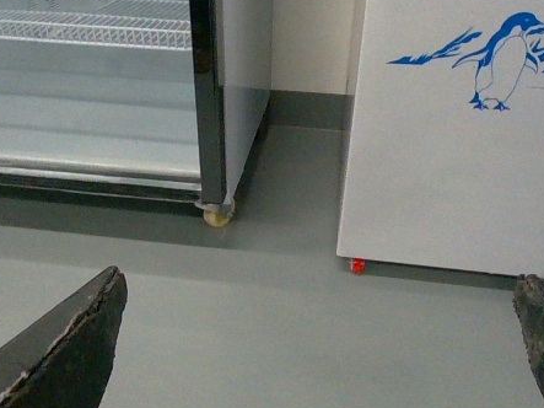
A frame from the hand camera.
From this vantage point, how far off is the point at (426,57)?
approximately 59.9 centimetres
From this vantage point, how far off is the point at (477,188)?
approximately 68.4 centimetres
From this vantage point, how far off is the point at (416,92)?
approximately 62.2 centimetres
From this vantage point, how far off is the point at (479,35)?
approximately 57.3 centimetres
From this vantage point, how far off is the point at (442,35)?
approximately 57.9 centimetres
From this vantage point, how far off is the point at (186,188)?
approximately 81.2 centimetres
